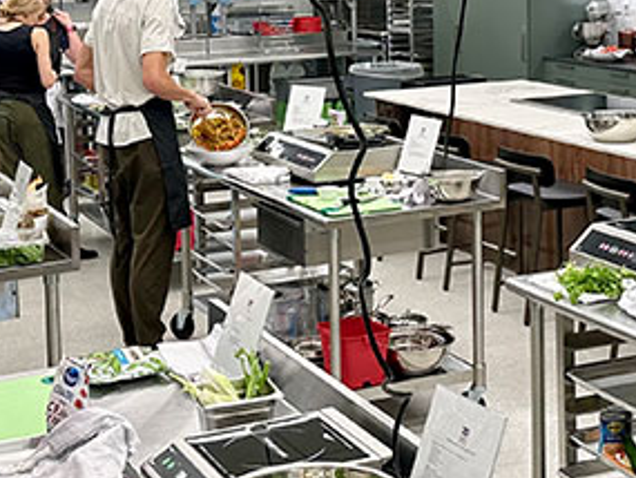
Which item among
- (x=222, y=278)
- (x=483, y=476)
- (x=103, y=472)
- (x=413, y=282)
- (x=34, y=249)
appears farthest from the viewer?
(x=413, y=282)

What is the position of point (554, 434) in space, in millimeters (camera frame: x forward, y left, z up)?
(5402, -797, -658)

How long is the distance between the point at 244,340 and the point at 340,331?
2.41 metres

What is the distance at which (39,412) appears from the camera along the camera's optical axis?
3.10m

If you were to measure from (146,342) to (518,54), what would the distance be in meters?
5.27

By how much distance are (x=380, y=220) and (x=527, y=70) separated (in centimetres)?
540

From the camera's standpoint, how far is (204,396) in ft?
10.2

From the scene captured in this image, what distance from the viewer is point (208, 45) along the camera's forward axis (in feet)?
35.1

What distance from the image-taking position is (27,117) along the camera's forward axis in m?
8.28

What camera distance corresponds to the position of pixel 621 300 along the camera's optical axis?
380 cm

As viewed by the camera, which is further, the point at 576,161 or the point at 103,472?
the point at 576,161

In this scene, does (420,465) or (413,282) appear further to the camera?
(413,282)

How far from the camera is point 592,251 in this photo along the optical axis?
412 centimetres

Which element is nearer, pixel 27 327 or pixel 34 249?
pixel 34 249

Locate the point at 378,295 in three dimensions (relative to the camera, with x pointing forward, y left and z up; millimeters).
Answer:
(7364, -276, -260)

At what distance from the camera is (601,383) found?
4.08 metres

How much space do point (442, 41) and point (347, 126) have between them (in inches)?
198

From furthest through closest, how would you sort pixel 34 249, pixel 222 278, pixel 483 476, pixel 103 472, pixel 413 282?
pixel 413 282
pixel 222 278
pixel 34 249
pixel 103 472
pixel 483 476

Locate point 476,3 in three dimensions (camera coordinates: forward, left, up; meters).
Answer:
(11.19, -1.10, 1.62)

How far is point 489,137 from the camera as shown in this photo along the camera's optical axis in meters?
8.04

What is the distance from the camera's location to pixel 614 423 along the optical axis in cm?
405

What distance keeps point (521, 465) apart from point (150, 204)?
1.82m

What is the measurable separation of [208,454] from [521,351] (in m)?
3.98
